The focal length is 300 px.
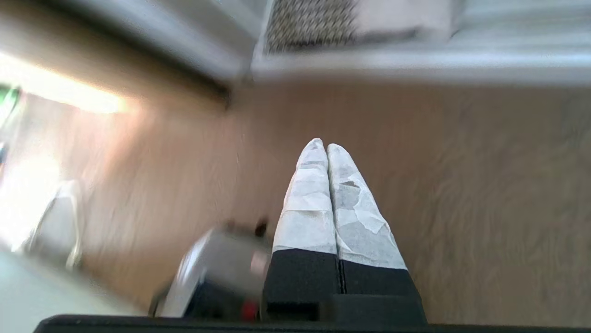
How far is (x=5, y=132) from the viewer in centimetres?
200.4

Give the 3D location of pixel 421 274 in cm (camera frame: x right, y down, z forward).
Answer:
(26.8, 22.9, 64.0)

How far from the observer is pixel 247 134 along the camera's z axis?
937mm

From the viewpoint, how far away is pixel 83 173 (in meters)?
1.406

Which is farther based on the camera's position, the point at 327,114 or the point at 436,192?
the point at 327,114

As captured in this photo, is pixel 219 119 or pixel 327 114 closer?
pixel 327 114

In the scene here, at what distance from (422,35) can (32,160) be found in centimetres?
217.8

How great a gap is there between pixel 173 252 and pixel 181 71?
60.9 centimetres

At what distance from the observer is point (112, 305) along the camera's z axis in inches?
45.60

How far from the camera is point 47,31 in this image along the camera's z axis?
1.842 ft

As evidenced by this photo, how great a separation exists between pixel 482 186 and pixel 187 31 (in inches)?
29.20

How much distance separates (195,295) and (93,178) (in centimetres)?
107.9

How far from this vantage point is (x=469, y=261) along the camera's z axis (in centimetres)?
59.9

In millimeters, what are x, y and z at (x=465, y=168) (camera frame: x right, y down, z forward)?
(354, 0, 624)

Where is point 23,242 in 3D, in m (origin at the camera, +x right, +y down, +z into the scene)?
(-1.451, 0.391, 1.544)

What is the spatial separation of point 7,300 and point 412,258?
57.87 inches

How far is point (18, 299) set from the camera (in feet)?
3.707

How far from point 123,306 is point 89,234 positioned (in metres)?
0.397

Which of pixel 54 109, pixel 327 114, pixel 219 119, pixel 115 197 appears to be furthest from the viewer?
pixel 54 109

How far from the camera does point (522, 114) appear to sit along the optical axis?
0.585 metres

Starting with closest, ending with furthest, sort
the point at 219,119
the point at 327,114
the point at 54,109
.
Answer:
the point at 327,114
the point at 219,119
the point at 54,109

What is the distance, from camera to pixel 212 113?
1.025 meters

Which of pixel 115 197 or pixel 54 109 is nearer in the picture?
pixel 115 197
